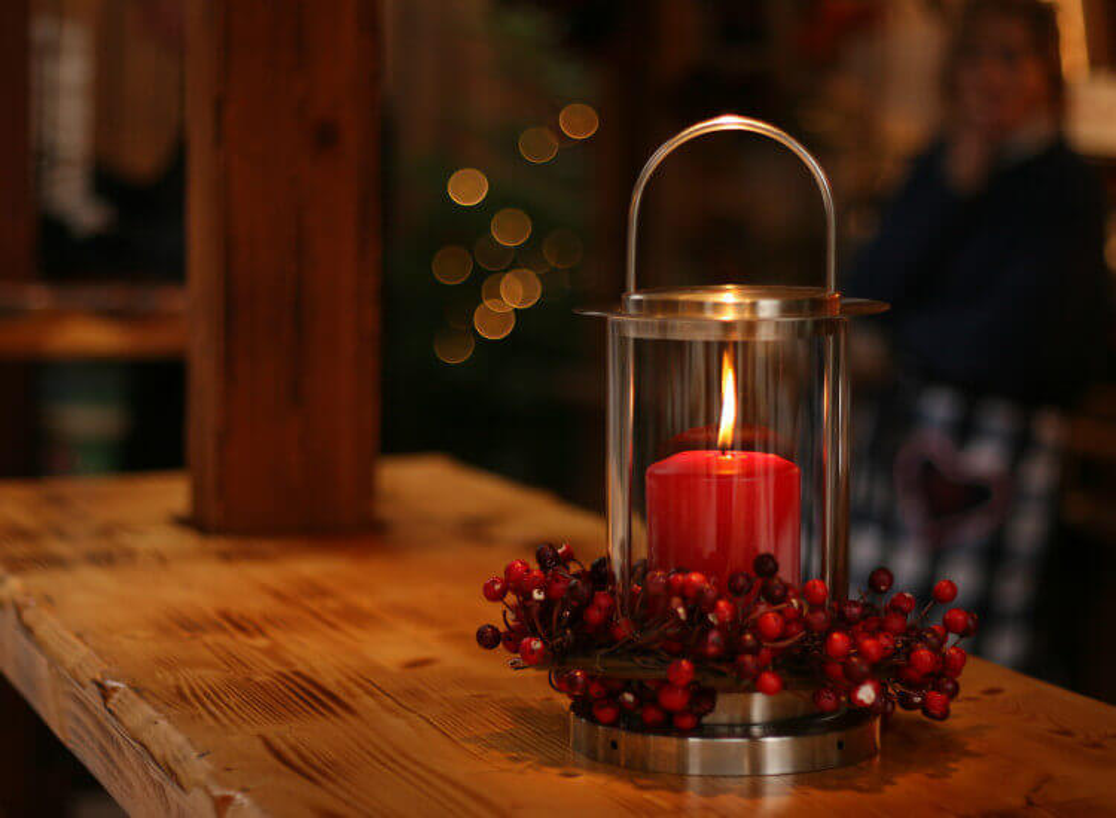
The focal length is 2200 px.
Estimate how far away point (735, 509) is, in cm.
102.1
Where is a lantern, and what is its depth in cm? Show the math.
Location: (728, 473)
Endpoints: (723, 116), (737, 772)
Span in the image = √((737 − 723)² + (772 − 116)²) = 656 px
Actual span ≈ 30.9 cm
Depth = focal length × actual span ÷ span in the image = 2200 × 30.9 ÷ 656 = 103.6 cm
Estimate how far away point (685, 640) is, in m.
1.003
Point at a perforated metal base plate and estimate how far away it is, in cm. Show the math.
Location: (734, 747)
Endpoints: (573, 747), (877, 744)
Span in the image = √((877 − 573)² + (747 − 744)²) = 304 px
Actual span ≈ 14.1 cm
Depth = focal length × actual span ÷ span in the image = 2200 × 14.1 ÷ 304 = 102.0 cm
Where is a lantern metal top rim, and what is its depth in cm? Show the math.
Location: (738, 305)
Endpoints: (578, 311), (884, 305)
Span in the image = √((884 − 578)² + (311 − 305)²) = 306 px
Actual span ≈ 14.3 cm
Depth = focal length × actual span ÷ span in the image = 2200 × 14.3 ÷ 306 = 102.8 cm
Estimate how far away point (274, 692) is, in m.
1.138
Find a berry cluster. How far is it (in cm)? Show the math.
Location: (722, 641)
Endpoints: (481, 628), (963, 655)
Span in the image = √((963 − 481)² + (655 − 628)²) = 483 px
Actual span ≈ 22.4 cm
Depth = focal length × actual span ÷ span in the image = 2200 × 22.4 ÷ 483 = 102.0 cm
